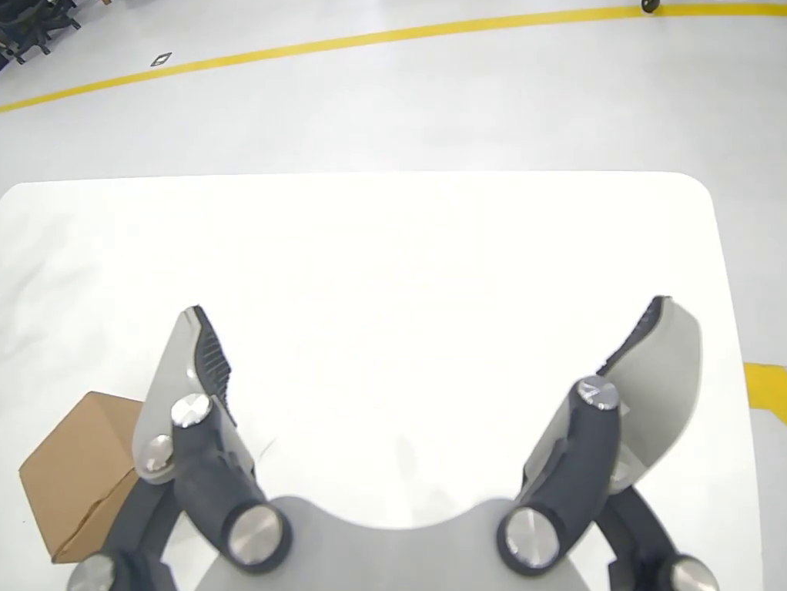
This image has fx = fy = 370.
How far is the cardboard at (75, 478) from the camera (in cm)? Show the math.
Physical size: about 10.3 cm
Endpoints: (43, 541), (117, 397)
Apparent size = sqrt((117 - 43)^2 + (541 - 397)^2) = 162 px
Depth = focal length * physical size / apparent size = 370 * 10.3 / 162 = 23.5 cm
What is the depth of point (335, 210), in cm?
40.8
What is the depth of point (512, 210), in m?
0.356
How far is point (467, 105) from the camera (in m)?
1.377
